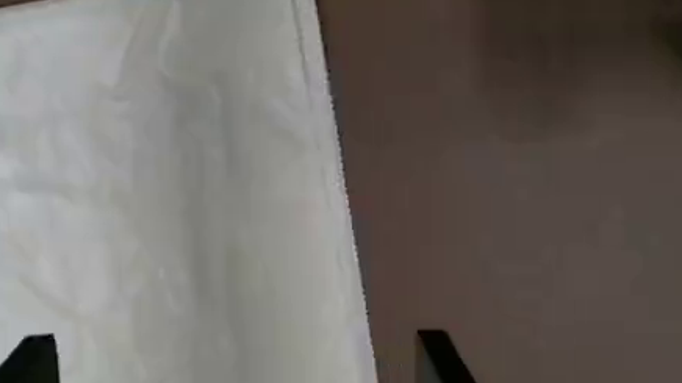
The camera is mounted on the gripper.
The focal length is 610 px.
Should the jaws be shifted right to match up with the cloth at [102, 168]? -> no
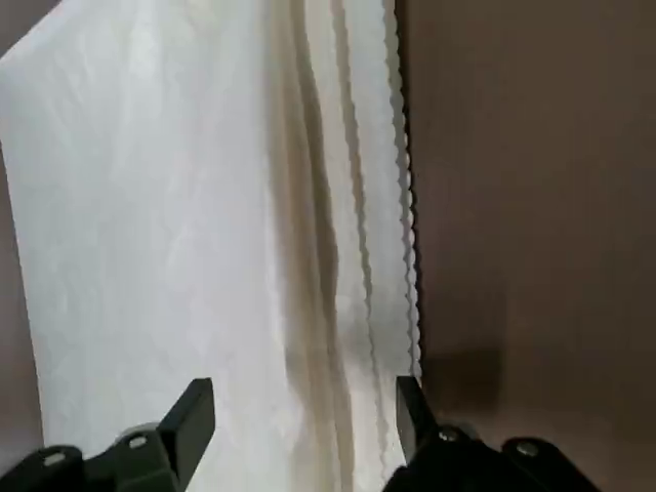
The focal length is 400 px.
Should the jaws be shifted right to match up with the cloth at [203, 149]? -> no
